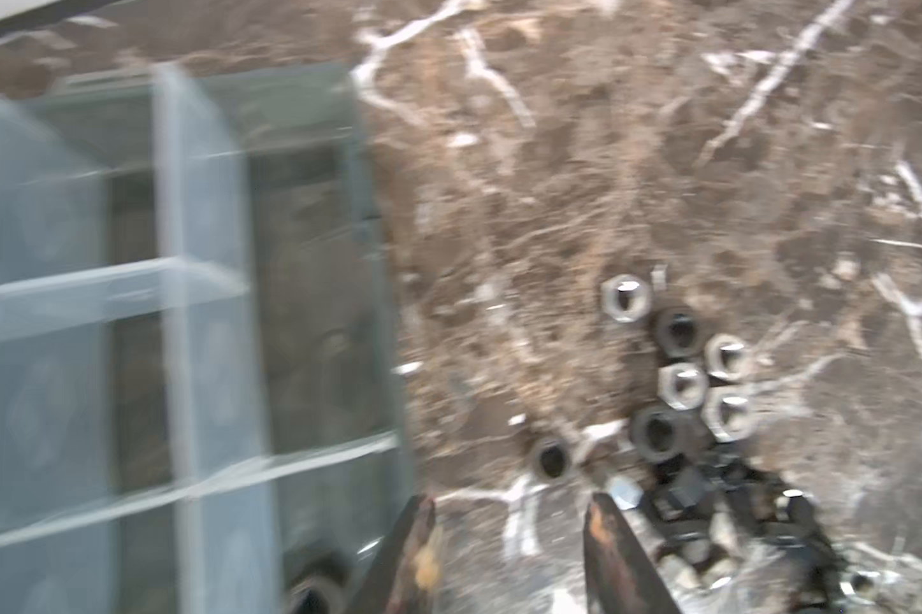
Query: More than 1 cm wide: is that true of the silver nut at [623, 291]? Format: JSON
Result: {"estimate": true}
